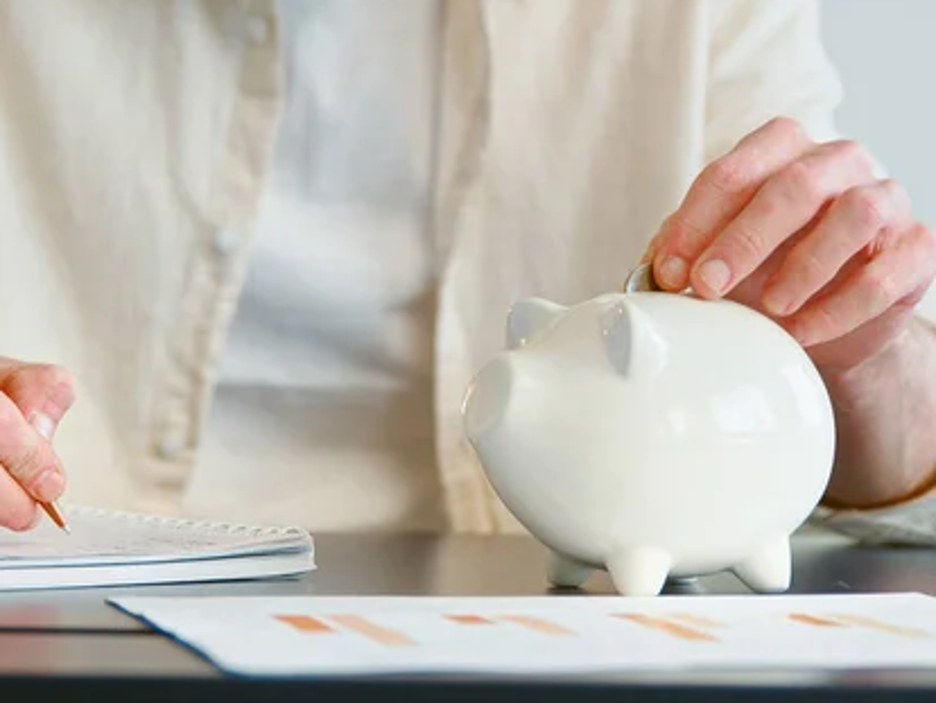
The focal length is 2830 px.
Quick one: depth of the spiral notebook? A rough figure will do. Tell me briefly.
Approximately 3 ft.

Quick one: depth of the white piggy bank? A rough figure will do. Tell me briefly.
Roughly 3 ft.

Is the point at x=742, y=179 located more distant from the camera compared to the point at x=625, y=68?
No

